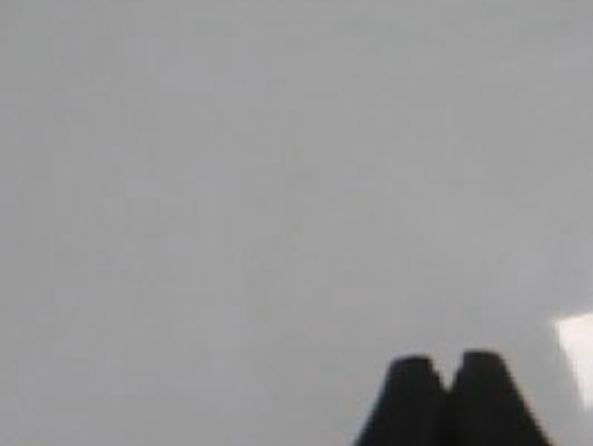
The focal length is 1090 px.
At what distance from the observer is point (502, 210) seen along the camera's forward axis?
10.15 inches

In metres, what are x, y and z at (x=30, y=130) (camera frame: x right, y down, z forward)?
(-0.078, -0.028, 0.341)

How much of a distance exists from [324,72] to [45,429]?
0.115m

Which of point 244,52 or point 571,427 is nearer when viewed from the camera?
point 571,427

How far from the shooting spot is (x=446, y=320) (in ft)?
0.826

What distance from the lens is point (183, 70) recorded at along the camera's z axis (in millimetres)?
325

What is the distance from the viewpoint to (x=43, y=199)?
32.6 centimetres

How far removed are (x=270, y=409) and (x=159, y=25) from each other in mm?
133

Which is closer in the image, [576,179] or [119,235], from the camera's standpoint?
[576,179]

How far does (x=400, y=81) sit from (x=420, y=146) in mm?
22

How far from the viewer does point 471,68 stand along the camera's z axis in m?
0.281

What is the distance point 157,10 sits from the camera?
342 millimetres

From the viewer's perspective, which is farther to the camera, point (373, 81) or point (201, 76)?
point (201, 76)

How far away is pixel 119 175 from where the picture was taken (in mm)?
317

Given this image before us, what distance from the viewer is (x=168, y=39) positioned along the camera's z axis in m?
0.334

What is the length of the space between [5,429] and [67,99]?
10.0 cm

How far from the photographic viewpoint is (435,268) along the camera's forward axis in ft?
0.850

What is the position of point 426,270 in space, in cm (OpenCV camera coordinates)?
(3.1, 1.2, 26.0)

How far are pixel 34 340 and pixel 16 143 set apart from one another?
67mm

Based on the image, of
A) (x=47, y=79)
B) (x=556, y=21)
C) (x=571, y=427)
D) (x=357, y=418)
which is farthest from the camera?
(x=47, y=79)

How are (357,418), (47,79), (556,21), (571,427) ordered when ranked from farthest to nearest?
(47,79) > (556,21) > (357,418) > (571,427)

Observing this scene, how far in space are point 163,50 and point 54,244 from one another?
65 mm

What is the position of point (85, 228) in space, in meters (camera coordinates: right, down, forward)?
(-0.057, 0.001, 0.314)
